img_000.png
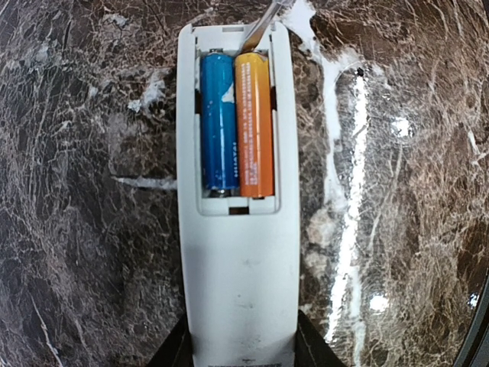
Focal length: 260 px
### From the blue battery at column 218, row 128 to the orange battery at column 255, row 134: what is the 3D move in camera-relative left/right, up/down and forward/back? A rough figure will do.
1 cm right, 0 cm down, 0 cm back

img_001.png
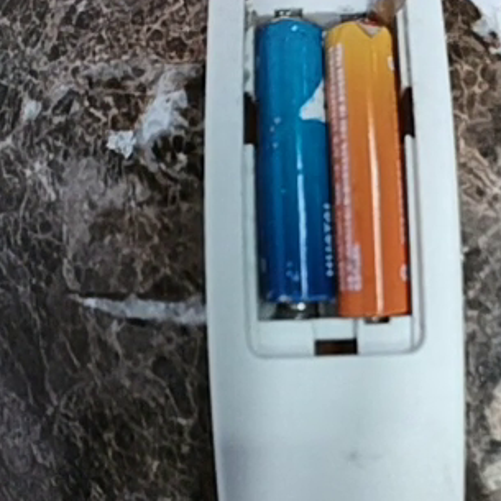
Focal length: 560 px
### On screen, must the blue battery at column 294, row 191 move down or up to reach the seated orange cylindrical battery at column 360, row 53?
up

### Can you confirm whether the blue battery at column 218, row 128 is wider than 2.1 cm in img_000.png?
no

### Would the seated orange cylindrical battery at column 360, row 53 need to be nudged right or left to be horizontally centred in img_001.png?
left

